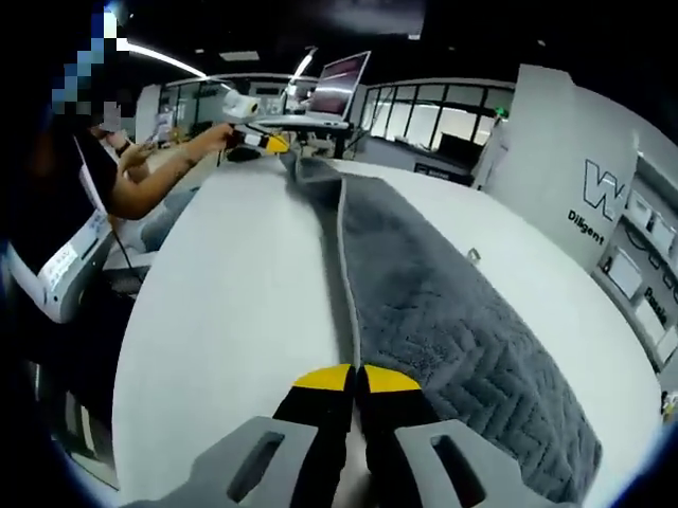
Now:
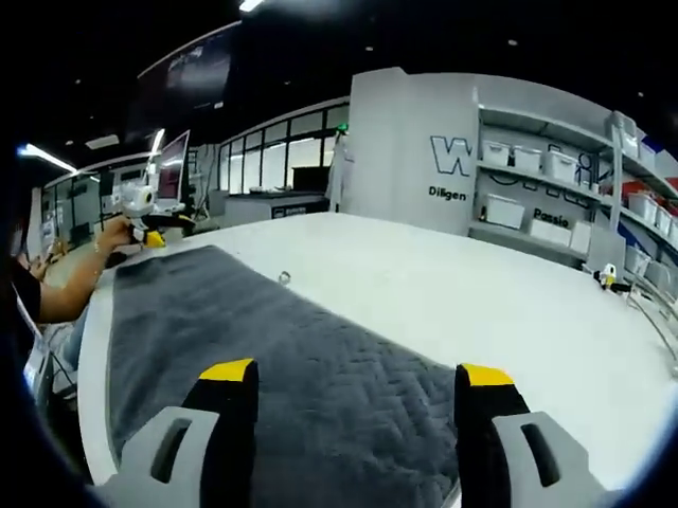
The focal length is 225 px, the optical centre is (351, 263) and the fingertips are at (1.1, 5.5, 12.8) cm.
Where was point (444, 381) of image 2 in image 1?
[590, 444]
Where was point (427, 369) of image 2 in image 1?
[584, 425]
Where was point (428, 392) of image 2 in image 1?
[580, 447]
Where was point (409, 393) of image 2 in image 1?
[573, 445]
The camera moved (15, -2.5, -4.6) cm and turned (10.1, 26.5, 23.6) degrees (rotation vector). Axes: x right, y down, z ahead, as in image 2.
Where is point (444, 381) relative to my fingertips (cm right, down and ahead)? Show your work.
Same point in image 1: (590, 444)
Lens distortion: too large to triangulate
Estimated depth: about 19.1 cm
Right of the camera: about 9.4 cm
Down from the camera: about 12.0 cm
From the fingertips = (right, down, depth) - fingertips = (9.4, 12.0, 19.1) - (1.1, 5.5, 12.8) = (8.3, 6.5, 6.3) cm
Between the fingers? no
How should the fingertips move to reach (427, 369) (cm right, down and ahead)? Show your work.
Same point in image 1: (584, 425)
Lens distortion: too large to triangulate
Estimated depth: about 21.0 cm
Right of the camera: about 8.0 cm
Down from the camera: about 11.2 cm
From the fingertips = (right, down, depth) - fingertips = (8.0, 11.2, 21.0) - (1.1, 5.5, 12.8) = (6.9, 5.7, 8.2) cm
Between the fingers? no
